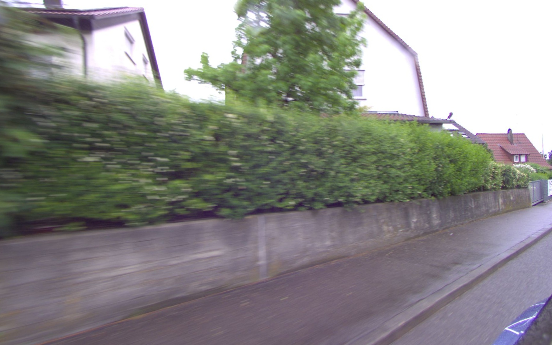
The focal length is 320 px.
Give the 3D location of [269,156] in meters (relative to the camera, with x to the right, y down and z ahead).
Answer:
(-0.10, -0.21, 4.32)

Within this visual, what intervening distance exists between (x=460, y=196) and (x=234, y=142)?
26.6 feet

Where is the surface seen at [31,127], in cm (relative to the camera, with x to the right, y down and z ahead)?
(-201, -36, 251)

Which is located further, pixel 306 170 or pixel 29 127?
pixel 306 170

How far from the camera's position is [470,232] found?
315 inches

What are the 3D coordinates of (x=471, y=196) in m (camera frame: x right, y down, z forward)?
(6.06, 0.70, 10.10)

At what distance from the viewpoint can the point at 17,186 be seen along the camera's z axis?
2497mm

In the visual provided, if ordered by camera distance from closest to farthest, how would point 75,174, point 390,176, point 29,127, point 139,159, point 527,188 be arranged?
point 29,127 → point 75,174 → point 139,159 → point 390,176 → point 527,188

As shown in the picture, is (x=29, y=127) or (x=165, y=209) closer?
(x=29, y=127)

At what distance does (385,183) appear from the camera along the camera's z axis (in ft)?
20.2

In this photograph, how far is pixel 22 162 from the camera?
2602 millimetres

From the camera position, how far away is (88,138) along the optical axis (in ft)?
9.29

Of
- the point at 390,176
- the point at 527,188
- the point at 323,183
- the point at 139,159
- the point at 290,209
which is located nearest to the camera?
the point at 139,159

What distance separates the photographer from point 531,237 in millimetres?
7406

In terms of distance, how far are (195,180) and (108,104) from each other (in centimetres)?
120

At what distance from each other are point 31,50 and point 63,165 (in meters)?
0.93

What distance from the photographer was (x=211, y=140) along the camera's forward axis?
148 inches

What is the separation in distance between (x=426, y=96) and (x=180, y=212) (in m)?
15.0

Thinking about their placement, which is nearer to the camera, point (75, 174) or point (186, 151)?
point (75, 174)

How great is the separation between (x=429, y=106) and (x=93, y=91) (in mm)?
15881

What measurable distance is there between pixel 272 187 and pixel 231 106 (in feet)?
3.88

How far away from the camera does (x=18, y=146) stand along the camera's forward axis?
2.21 metres

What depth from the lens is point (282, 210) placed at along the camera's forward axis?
4.71m
